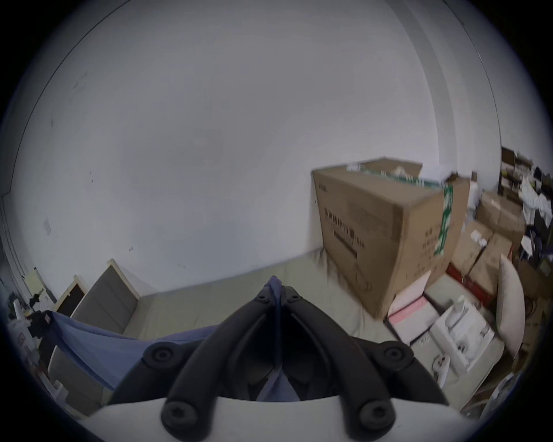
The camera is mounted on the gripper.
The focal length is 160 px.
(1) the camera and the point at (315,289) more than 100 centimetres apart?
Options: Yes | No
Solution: No
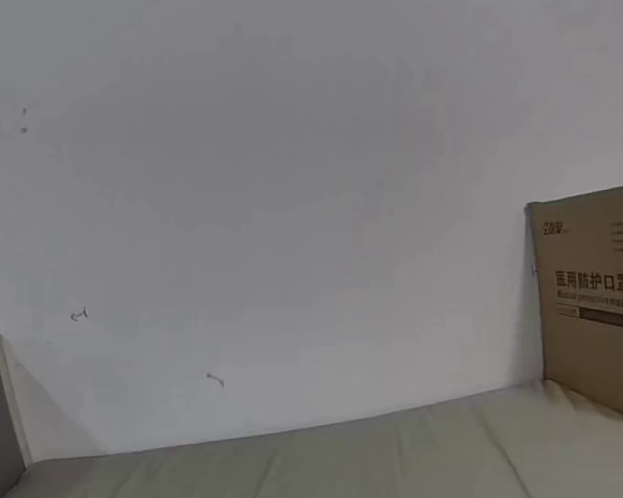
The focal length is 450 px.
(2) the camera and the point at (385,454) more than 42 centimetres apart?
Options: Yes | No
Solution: Yes
